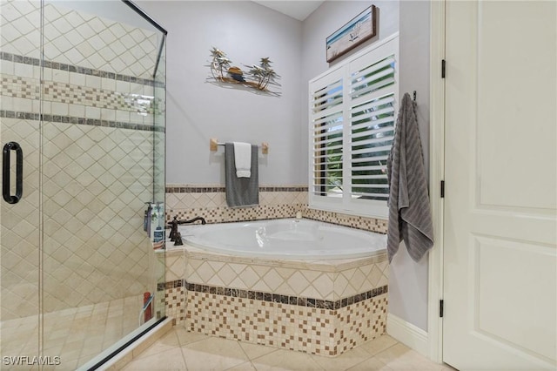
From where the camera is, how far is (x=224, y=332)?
1.72 meters

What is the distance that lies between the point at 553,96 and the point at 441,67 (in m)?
0.52

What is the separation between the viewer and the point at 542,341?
1.15m

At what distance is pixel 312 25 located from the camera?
3.19 m

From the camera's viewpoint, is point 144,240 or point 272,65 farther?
point 272,65

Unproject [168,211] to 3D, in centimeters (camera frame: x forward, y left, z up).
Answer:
(262, 106, -25)

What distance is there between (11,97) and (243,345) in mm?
2004

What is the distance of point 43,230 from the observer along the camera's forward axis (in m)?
1.59

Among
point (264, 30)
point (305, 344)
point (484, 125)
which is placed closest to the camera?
point (484, 125)

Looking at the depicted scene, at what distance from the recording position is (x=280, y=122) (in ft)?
10.6

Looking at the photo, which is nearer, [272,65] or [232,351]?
[232,351]

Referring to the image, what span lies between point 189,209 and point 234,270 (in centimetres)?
121

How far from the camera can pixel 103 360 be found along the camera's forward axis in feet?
4.64

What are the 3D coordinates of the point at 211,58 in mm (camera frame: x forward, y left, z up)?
(2848, 695, 1322)

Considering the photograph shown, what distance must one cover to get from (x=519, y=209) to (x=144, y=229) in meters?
2.28

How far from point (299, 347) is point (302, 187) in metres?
1.92

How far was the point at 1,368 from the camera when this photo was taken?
1.40 metres

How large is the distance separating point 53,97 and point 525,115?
2.56 meters

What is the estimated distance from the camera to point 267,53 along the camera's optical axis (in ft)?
10.3

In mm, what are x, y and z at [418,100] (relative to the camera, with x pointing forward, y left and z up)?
(1605, -822, 500)

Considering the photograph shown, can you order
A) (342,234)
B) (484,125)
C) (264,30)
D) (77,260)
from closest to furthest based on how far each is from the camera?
(484,125) → (77,260) → (342,234) → (264,30)

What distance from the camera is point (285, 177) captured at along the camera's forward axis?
10.6 feet

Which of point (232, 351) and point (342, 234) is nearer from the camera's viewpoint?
point (232, 351)
